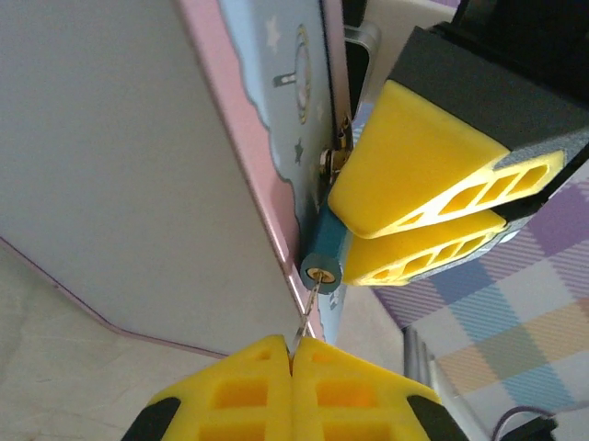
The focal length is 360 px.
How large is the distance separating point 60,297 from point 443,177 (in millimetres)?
189

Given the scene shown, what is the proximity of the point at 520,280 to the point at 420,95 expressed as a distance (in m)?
0.631

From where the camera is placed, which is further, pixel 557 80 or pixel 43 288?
pixel 43 288

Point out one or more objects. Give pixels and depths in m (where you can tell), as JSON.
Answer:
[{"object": "key", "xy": [308, 308]}, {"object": "padlock", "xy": [324, 250], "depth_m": 0.092}, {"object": "tin", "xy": [271, 101]}]

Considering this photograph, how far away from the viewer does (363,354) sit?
0.438 m

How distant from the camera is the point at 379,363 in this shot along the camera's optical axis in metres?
0.460

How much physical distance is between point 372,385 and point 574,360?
2.457 feet

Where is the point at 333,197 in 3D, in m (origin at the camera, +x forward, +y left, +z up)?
(0.097, -0.012, 0.006)

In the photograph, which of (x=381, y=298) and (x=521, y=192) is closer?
(x=521, y=192)

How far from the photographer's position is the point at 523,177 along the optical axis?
0.101 m

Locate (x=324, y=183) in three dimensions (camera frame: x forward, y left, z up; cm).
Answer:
(11.3, -1.1, 1.2)

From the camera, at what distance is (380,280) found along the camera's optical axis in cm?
11.9

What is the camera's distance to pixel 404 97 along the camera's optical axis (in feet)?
0.303

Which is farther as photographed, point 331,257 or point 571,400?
point 571,400

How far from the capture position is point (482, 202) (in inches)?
3.92

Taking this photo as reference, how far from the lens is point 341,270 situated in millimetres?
94

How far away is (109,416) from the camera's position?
17.2 cm
